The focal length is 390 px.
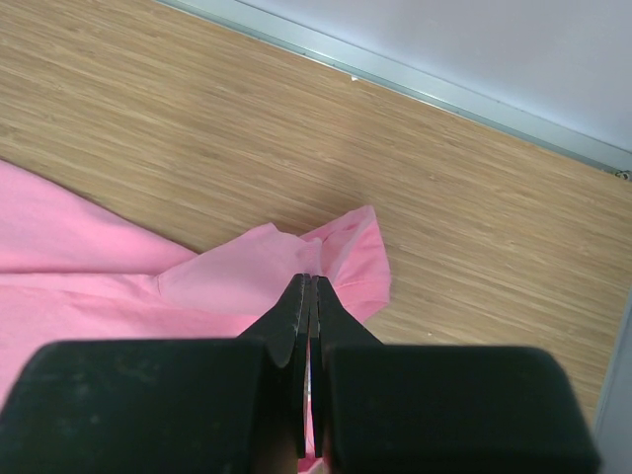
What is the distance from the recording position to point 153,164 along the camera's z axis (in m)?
0.355

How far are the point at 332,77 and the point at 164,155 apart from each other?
17.5 cm

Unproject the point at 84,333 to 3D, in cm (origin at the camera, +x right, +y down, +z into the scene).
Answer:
(-20.9, 8.7, 34.3)

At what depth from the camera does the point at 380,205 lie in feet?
1.212

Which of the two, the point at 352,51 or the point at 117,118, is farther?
the point at 352,51

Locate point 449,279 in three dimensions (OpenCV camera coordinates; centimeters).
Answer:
(12.7, 4.2, 37.2)

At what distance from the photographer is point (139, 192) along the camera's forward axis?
353 millimetres

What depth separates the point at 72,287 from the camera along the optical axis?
34.4cm

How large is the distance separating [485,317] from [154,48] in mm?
405

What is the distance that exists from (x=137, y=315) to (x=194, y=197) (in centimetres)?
11.8

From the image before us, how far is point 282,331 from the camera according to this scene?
0.088 m

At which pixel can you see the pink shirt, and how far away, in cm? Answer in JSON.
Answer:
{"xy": [80, 266], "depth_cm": 34.6}

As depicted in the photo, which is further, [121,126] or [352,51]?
[352,51]

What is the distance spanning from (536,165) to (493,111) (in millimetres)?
72

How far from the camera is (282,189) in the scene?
0.363 meters

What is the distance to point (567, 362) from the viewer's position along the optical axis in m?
0.378

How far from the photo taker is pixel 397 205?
1.216 ft

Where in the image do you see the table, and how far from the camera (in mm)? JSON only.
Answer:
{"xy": [197, 118], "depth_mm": 359}

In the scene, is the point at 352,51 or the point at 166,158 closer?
the point at 166,158
